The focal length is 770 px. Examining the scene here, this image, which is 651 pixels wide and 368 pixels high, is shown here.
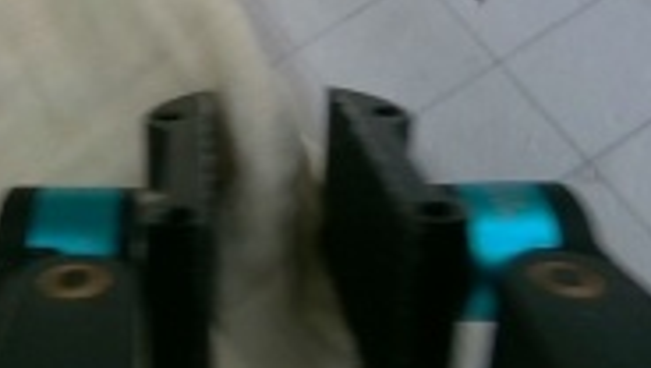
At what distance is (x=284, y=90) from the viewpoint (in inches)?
4.16

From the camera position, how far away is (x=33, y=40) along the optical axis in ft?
0.354

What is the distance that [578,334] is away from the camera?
0.066 m

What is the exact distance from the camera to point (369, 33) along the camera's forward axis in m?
0.124

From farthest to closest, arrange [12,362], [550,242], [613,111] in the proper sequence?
1. [613,111]
2. [550,242]
3. [12,362]

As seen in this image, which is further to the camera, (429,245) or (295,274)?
(295,274)

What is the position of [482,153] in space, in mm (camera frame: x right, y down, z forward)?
(22, -5, 117)

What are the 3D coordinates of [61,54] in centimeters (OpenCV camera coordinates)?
(-3.8, -1.9, 10.6)

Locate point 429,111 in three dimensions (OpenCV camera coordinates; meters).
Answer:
(0.015, -0.011, 0.119)

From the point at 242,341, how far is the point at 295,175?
0.021m

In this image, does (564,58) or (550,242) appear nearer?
(550,242)

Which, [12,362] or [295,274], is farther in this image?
[295,274]

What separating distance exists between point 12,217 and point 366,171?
1.45 inches

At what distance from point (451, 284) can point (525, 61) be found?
5.6 centimetres

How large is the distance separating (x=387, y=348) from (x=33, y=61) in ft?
0.213

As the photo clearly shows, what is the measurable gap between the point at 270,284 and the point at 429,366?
0.023 meters

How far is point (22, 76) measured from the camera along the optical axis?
0.347 ft

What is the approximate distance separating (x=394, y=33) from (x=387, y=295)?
0.057m

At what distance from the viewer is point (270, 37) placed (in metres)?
0.124

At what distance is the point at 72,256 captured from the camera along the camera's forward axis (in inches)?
2.75

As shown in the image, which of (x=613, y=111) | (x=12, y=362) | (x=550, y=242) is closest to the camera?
(x=12, y=362)

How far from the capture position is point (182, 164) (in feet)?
0.257

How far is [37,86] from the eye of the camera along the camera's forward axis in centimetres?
10.5
